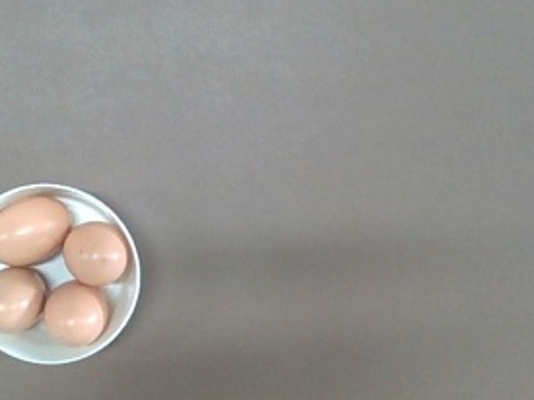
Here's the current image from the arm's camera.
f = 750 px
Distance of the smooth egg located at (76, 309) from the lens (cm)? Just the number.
49.0
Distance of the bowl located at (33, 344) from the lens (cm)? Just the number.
50.1
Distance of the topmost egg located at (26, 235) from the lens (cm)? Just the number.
49.0
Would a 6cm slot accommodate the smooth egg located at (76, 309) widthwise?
Yes.
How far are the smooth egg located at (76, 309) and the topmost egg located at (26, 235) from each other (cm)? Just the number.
5.8
